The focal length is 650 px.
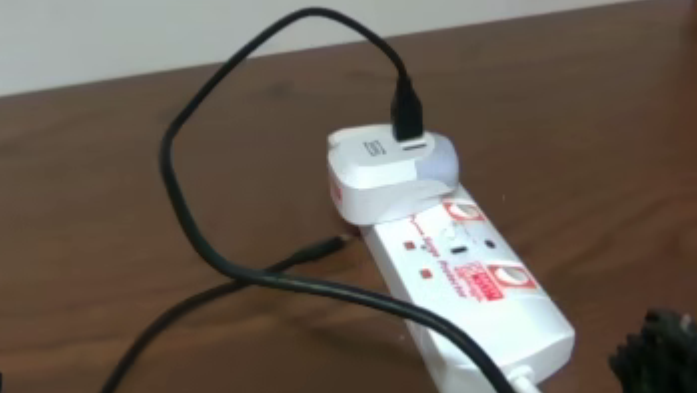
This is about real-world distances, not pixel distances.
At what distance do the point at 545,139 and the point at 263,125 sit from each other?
204 mm

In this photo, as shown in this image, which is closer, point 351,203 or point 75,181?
point 351,203

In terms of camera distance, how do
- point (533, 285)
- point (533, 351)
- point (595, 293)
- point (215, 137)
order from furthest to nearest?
point (215, 137) > point (595, 293) > point (533, 285) > point (533, 351)

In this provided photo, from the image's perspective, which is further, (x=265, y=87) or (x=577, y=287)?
(x=265, y=87)

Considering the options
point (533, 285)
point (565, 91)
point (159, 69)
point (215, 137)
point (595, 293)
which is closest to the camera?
point (533, 285)

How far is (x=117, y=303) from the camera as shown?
1.128ft

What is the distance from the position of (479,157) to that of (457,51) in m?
0.18

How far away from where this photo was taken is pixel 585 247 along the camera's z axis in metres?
0.37

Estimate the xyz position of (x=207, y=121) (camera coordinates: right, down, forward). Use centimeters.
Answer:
(-11.2, -5.9, 50.3)

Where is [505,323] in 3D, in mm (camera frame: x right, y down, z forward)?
(65, 52, 283)

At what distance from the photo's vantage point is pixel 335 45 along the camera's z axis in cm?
60.8

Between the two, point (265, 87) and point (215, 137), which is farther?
point (265, 87)

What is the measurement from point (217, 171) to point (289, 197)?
0.203ft

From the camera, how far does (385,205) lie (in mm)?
345

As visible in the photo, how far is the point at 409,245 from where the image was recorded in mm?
328

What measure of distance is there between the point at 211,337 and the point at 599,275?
0.20 m

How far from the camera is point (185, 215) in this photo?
39.9 cm

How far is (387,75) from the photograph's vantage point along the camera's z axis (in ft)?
1.82

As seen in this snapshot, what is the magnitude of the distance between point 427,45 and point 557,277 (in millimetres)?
314

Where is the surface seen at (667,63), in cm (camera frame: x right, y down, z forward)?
(26.0, -11.0, 54.7)

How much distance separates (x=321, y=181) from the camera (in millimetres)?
430

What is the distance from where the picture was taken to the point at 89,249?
38.2 centimetres

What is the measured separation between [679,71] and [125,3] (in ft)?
1.52
